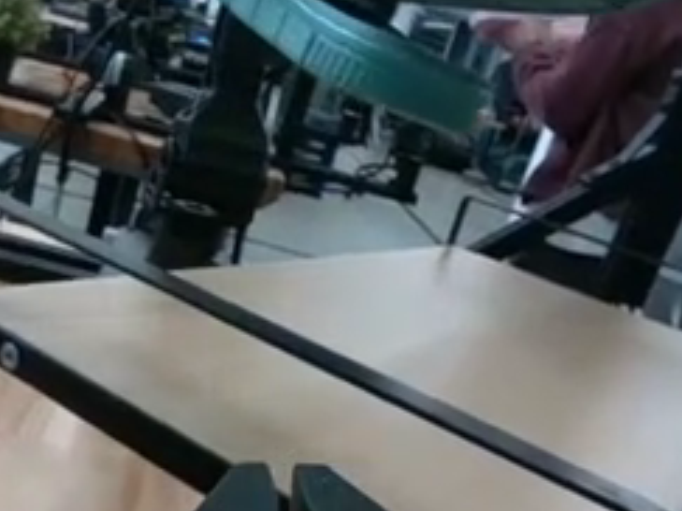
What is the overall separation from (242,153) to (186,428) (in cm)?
53.7

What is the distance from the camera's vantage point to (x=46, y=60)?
201.6 cm

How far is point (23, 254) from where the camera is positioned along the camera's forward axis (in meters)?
0.782

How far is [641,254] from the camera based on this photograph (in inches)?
30.24

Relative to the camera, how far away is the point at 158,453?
226 millimetres

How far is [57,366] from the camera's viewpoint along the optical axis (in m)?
0.243

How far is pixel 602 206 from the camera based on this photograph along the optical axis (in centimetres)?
78.0

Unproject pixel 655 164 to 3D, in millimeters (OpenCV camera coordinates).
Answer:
(239, -68, 754)

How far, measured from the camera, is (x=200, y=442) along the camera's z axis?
222mm

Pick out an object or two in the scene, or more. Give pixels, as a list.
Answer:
- plank (436, 374)

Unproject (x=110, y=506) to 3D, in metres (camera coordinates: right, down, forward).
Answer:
(-0.123, 0.134, 0.463)

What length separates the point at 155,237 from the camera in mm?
769
